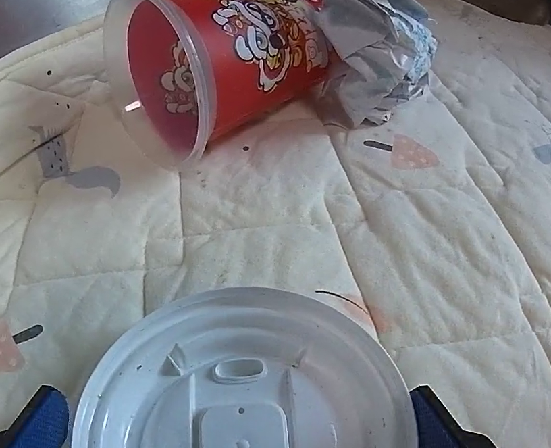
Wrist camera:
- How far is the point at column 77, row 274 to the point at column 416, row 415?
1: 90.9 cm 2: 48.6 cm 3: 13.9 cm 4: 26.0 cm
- 3
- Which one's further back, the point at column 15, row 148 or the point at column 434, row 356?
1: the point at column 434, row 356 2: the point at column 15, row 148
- 2
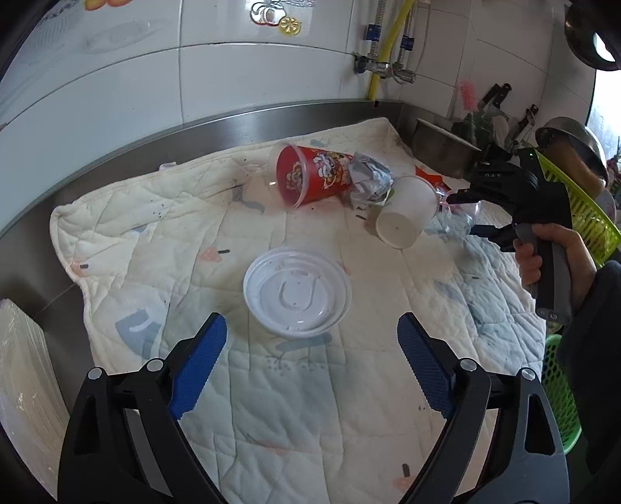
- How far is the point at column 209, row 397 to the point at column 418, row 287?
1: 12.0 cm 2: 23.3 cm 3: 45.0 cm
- 2
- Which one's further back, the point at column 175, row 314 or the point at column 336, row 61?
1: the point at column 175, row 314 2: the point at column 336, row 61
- 2
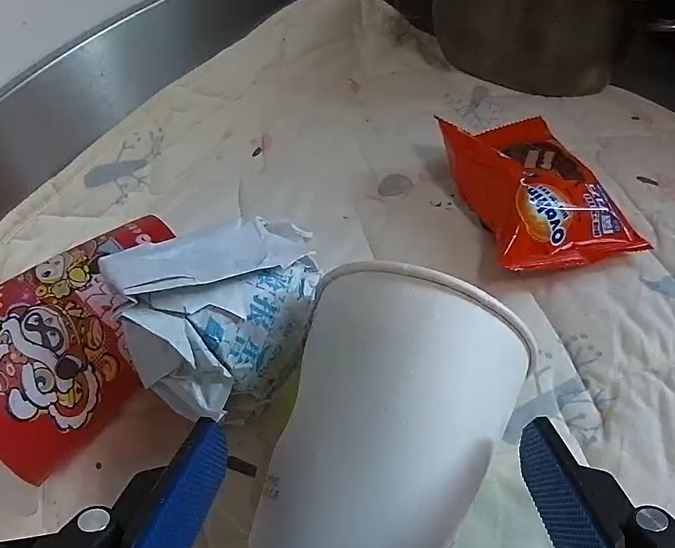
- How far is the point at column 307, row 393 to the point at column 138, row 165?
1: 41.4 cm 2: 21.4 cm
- 2
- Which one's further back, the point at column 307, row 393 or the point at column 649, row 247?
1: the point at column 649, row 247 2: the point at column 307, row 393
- 1
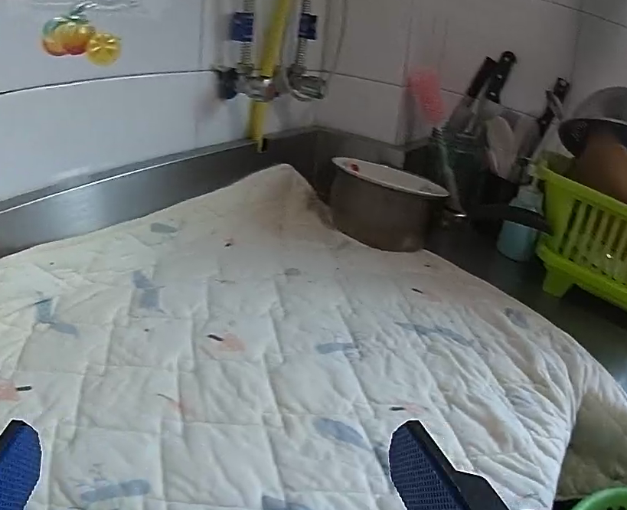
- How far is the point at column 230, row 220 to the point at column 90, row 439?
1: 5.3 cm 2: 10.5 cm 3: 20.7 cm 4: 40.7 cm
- 4
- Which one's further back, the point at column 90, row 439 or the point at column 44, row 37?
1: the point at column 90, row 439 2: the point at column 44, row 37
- 2
